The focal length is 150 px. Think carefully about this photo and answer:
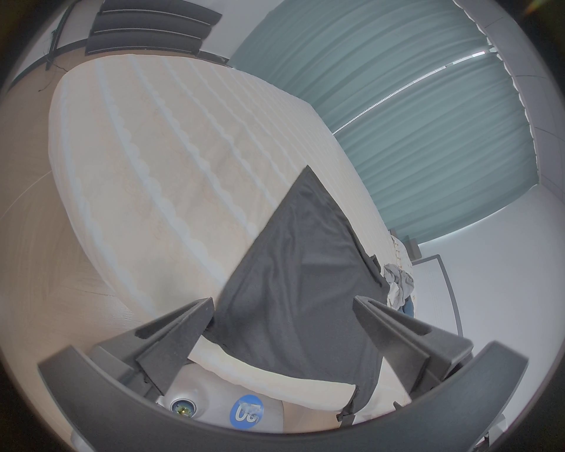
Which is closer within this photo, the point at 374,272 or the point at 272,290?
the point at 272,290

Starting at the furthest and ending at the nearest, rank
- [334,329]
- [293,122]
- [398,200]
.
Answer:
[398,200] → [293,122] → [334,329]

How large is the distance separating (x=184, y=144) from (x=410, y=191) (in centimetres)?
191.4

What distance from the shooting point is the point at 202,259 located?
0.148 metres

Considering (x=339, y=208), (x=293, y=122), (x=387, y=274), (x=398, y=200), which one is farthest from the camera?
(x=398, y=200)

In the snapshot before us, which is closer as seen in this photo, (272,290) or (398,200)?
(272,290)

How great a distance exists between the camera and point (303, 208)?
30.9cm

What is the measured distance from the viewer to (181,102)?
0.605 ft

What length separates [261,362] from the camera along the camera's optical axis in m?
0.141

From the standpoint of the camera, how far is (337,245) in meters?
0.359

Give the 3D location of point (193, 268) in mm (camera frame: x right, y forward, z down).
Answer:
(-89, 139, 43)

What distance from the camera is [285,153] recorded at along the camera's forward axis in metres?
0.363

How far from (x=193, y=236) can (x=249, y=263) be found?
0.073 metres

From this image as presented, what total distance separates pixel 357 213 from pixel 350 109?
48.75 inches

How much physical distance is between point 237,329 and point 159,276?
0.313 feet

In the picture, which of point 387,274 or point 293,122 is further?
point 387,274

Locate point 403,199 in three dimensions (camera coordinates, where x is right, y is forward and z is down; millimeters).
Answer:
(1350, 1394, -290)

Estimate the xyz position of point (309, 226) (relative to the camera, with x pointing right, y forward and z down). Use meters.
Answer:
(0.054, 0.296, 0.002)

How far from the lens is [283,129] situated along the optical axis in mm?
424

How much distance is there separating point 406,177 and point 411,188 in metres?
0.142

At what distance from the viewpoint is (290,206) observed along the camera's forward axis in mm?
284

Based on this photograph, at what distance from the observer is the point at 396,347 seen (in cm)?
4.6

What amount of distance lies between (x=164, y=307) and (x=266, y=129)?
1.333 ft
